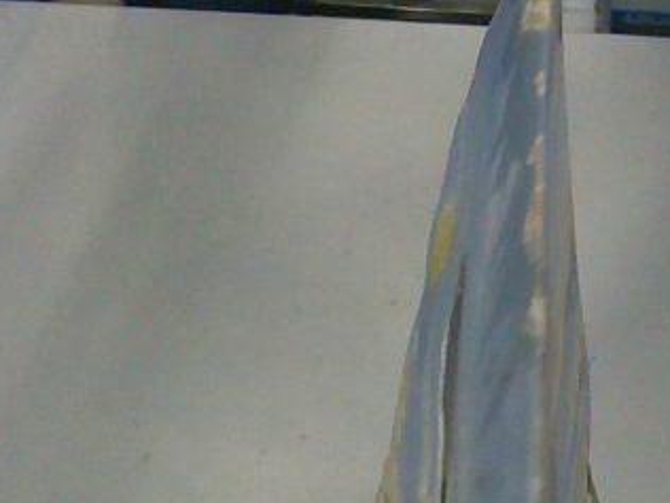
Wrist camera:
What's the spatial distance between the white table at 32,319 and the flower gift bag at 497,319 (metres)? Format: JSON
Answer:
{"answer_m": 0.228}
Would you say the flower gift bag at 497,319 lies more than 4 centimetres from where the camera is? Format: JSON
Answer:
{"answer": true}
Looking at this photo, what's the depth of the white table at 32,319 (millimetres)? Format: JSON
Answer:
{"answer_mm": 285}
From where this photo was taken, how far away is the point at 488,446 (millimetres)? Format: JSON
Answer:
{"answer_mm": 86}
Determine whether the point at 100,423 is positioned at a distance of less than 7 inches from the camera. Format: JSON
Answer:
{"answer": false}
